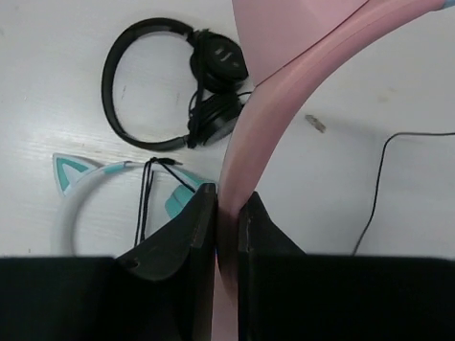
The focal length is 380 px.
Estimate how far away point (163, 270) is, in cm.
7.2
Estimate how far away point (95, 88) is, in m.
0.441
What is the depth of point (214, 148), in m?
0.458
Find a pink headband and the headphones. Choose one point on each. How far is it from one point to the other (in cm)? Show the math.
Pink headband: pixel (312, 5), depth: about 9.9 cm
Headphones: pixel (218, 68), depth: about 41.1 cm
Difference in the image plane: about 7.0 cm
Depth difference = 41.1 - 9.9 = 31.2 cm
Distance = sqrt(difference in the image plane^2 + depth difference^2) = sqrt(7.0^2 + 31.2^2) = 32.0 cm
